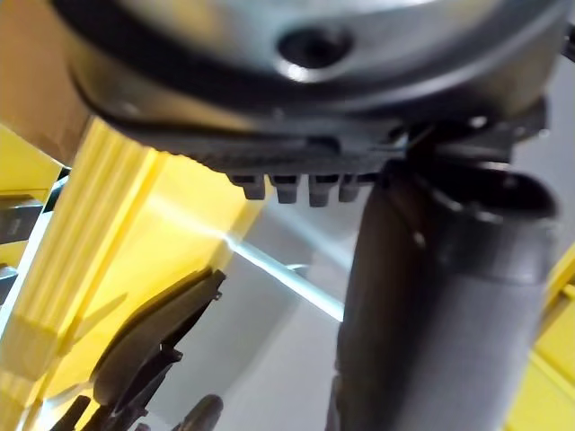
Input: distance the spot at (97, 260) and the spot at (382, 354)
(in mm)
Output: 196
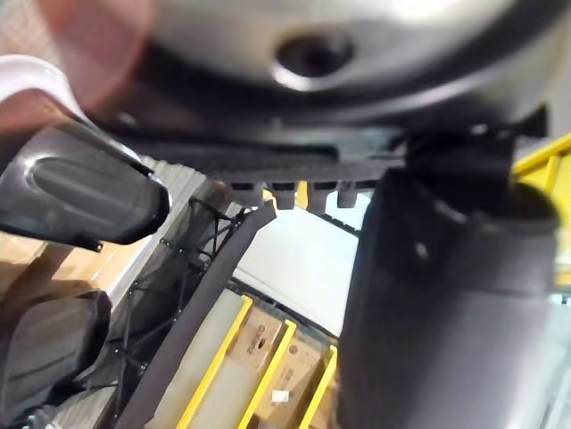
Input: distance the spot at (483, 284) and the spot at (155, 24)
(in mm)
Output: 64
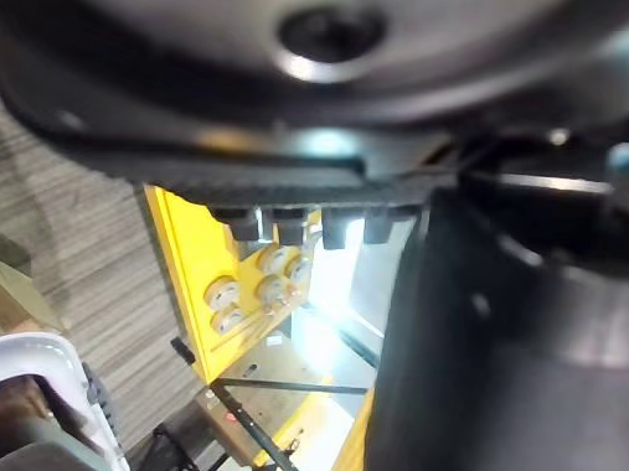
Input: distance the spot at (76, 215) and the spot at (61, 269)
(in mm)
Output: 152
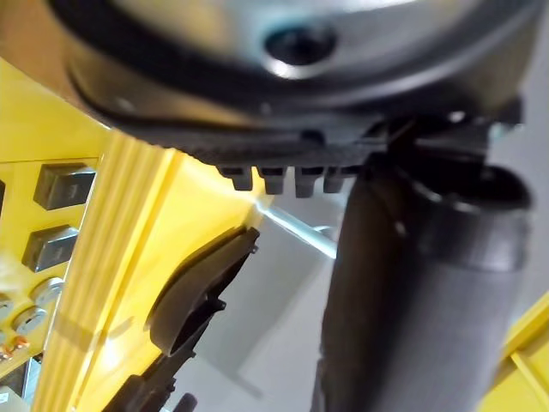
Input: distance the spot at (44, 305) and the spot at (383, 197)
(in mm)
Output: 1247
